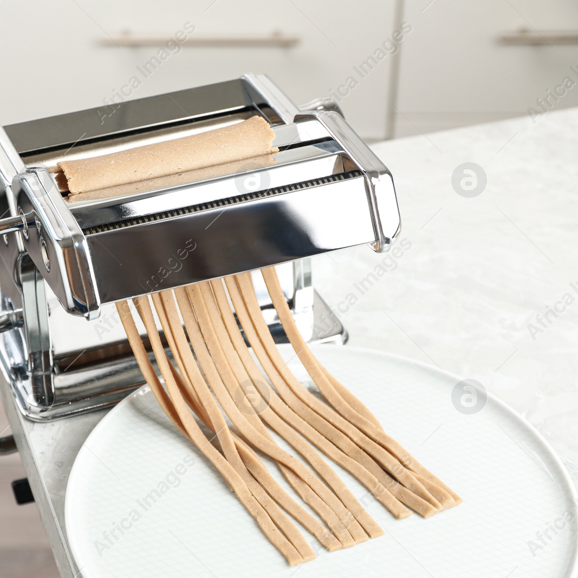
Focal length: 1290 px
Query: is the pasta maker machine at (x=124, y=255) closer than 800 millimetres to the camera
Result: yes
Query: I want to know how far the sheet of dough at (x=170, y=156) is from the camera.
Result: 672 millimetres
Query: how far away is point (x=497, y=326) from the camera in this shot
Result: 789 millimetres
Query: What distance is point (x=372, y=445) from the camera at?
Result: 663 millimetres
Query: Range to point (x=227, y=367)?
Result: 698 millimetres
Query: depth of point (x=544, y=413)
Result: 721 millimetres
